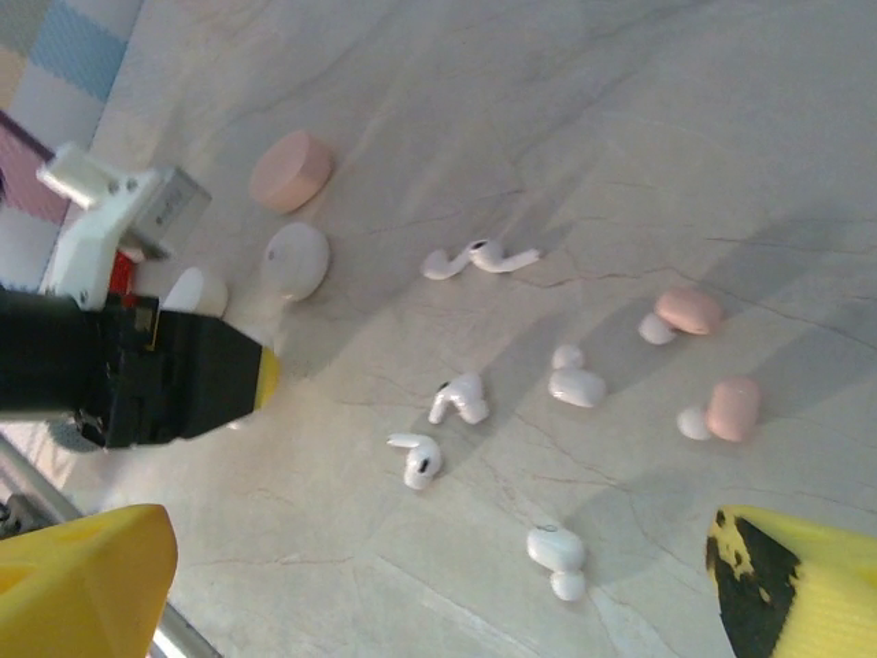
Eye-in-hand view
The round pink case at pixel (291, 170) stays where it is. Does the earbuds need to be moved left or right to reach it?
left
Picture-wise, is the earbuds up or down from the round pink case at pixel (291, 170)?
down
